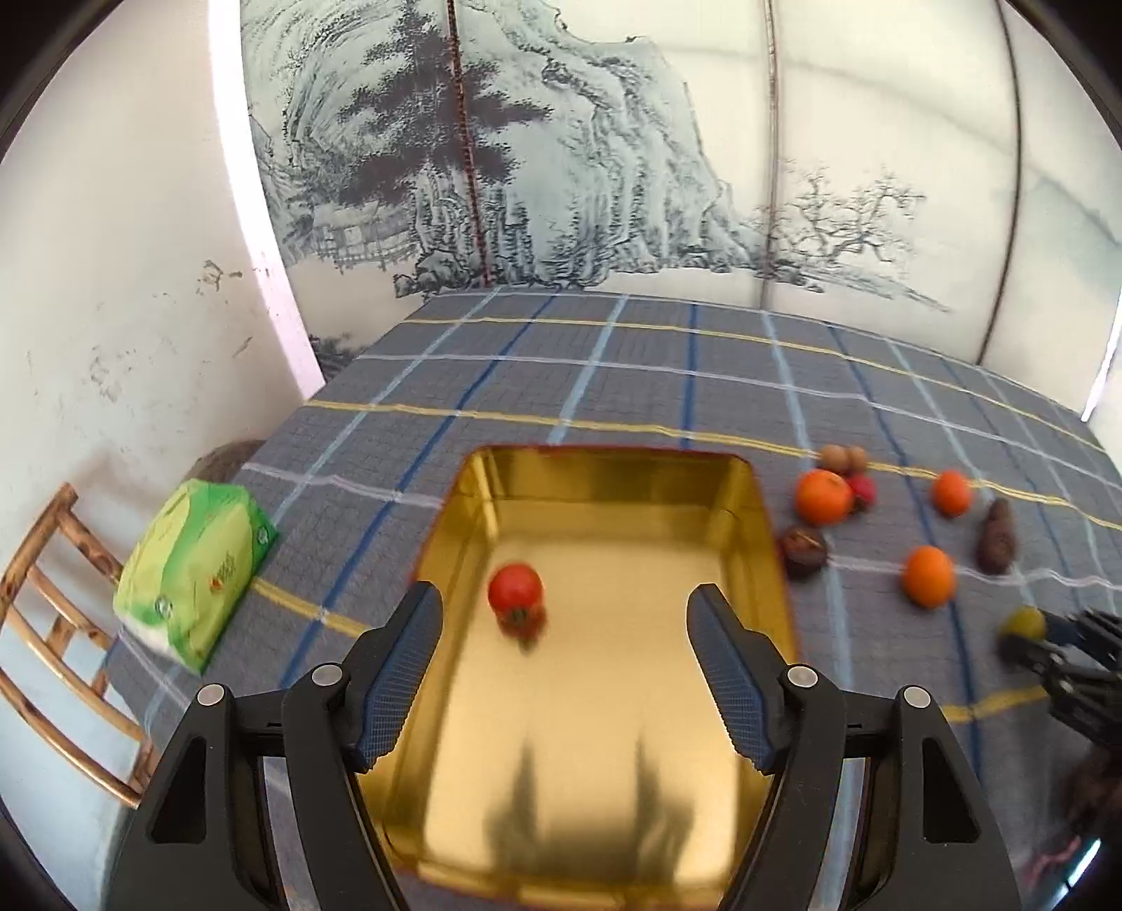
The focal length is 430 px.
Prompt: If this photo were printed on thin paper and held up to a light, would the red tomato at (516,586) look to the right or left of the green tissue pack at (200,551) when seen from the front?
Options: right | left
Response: right

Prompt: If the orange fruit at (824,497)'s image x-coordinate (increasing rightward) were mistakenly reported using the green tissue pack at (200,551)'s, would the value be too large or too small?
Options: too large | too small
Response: too small

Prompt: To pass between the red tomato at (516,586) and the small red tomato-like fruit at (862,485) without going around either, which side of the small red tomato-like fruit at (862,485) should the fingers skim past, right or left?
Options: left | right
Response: left

